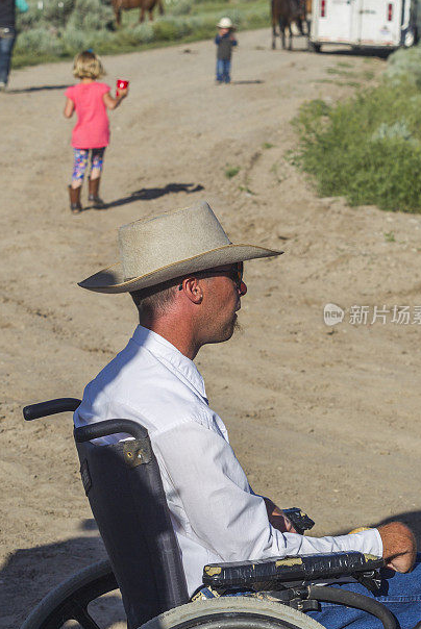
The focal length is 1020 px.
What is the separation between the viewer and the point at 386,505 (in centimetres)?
527

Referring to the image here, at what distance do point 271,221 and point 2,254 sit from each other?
284cm

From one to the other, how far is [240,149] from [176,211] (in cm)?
1071

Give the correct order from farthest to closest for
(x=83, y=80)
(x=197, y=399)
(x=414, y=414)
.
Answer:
(x=83, y=80) > (x=414, y=414) > (x=197, y=399)

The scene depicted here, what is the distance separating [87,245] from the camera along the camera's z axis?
32.8ft

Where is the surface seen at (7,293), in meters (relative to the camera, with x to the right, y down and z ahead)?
(-1.70, -0.18, 8.57)

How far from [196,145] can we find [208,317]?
447 inches

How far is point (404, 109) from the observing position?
1419 centimetres

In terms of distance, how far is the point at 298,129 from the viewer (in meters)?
13.9

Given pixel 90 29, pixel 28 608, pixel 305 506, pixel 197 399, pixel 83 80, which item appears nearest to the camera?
pixel 197 399

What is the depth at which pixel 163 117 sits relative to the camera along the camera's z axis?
1569cm

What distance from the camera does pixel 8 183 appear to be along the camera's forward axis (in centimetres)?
1208

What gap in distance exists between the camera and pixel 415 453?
237 inches

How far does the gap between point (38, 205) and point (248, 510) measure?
8985 mm

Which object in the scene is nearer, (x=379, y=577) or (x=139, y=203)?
(x=379, y=577)

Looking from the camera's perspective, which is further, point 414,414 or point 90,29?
point 90,29

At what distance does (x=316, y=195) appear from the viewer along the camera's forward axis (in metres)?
11.5

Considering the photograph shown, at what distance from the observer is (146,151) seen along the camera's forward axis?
13804 millimetres

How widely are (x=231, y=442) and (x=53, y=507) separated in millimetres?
1290

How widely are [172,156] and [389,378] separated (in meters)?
7.06

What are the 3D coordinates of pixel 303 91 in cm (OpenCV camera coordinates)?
(158, -379, 1736)

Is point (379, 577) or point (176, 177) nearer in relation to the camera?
point (379, 577)

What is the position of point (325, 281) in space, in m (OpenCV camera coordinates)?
(1.03, -0.29, 9.13)
